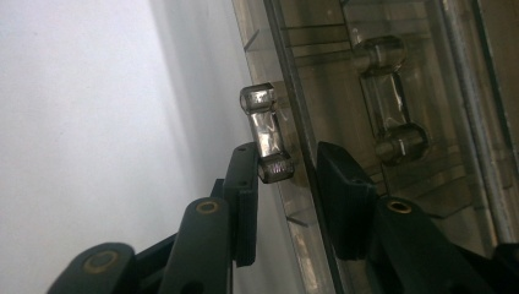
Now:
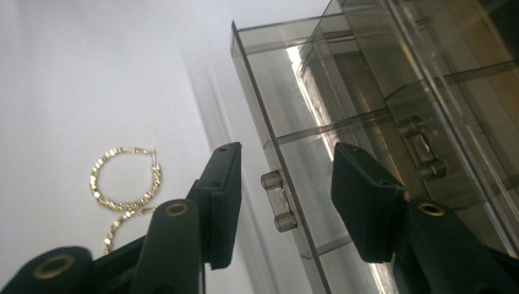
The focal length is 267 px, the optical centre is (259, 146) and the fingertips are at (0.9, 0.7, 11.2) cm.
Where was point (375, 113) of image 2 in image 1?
[326, 31]
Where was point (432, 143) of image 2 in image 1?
[409, 94]
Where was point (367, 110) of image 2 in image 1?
[316, 22]
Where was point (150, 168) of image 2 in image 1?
out of view
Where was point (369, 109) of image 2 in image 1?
[318, 20]
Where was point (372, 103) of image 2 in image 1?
[325, 8]
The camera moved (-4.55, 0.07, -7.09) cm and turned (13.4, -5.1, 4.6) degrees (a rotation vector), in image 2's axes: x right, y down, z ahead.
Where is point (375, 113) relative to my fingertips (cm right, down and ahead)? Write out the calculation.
Same point in image 1: (326, 31)
Lens distortion: small
With the camera's turn undone = (326, 31) rotated by (-13.4, 5.1, -4.6) degrees = (340, 92)
Disparity in x = 340 - 375 = -35 px
Pixels from centre = 340 - 259 = 81 px
Depth = (focal length * move right - pixels from centre * move ahead) / disparity = (267 * (-4.55) - 81 * (-7.09)) / (-35) = (-1214.85 - (-574.29)) / (-35) = -640.56 / (-35) = 18.3 cm
Right of the camera = (x - centre x) * depth / focal length = (375 - 259) * 18.3 / 267 = 8.0 cm
Down from the camera = (y - centre y) * depth / focal length = (113 - 146) * 18.3 / 267 = -2.3 cm
From the fingertips = (right, down, depth) - fingertips = (8.0, -2.3, 18.3) - (0.9, 0.7, 11.2) = (7.1, -3.0, 7.1) cm
If I closed now, would that point be between the fingertips? no
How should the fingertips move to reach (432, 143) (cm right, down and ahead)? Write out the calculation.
Same point in image 1: (409, 94)
Lens distortion: small
With the camera's turn undone = (409, 94) rotated by (-13.4, 5.1, -4.6) degrees = (436, 143)
Disparity in x = 436 - 432 = 4 px, too small to triangulate
Depth ~ 14.1 cm
Right of the camera = (x - centre x) * depth / focal length = (432 - 259) * 14.1 / 267 = 9.1 cm
Down from the camera = (y - centre y) * depth / focal length = (143 - 146) * 14.1 / 267 = -0.2 cm
From the fingertips = (right, down, depth) - fingertips = (9.1, -0.2, 14.1) - (0.9, 0.7, 11.2) = (8.2, -0.9, 2.9) cm
If I closed now, would that point be between the fingertips? no
